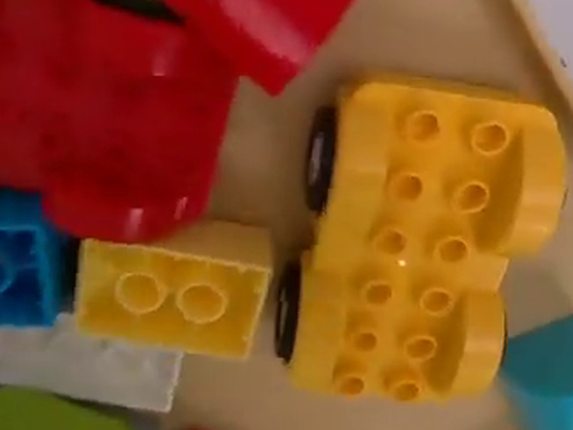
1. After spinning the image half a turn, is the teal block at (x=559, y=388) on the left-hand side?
yes
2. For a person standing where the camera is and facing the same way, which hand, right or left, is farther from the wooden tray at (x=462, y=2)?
left
